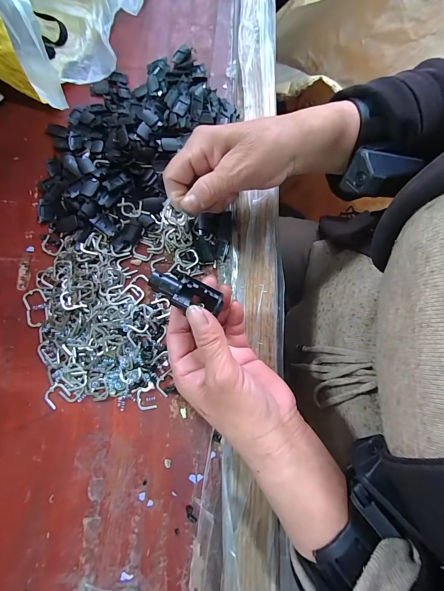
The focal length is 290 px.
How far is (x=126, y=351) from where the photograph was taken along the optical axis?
25.7 centimetres

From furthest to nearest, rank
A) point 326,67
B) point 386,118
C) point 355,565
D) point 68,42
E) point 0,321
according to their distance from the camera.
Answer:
point 326,67 → point 68,42 → point 0,321 → point 386,118 → point 355,565

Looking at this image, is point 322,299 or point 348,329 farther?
point 322,299

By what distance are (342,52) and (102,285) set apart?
594mm

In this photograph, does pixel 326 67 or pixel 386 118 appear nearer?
pixel 386 118

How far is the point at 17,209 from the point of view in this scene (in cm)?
28.7

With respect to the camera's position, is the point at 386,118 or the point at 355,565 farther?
the point at 386,118

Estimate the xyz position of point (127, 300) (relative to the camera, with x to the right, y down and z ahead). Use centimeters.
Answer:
(-8.8, 0.5, 27.0)

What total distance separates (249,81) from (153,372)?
1.051 ft

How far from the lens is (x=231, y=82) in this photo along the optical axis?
32.8 centimetres

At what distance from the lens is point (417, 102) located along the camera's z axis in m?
0.22

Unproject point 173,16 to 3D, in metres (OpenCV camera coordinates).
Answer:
(-0.058, -0.334, 0.344)

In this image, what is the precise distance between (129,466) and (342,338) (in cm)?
21.5

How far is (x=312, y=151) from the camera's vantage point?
0.23 m

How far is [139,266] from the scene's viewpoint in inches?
11.03

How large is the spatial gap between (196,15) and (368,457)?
1.596 ft

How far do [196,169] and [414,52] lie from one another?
52.2 cm

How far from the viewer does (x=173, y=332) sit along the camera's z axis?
0.695 feet

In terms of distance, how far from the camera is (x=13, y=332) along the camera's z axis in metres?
0.26

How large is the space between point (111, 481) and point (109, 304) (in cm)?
15.1

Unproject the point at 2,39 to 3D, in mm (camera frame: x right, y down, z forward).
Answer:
(-182, -212, 239)

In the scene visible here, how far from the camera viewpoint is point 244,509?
23.0 cm

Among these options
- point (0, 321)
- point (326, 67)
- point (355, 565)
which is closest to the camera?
point (355, 565)
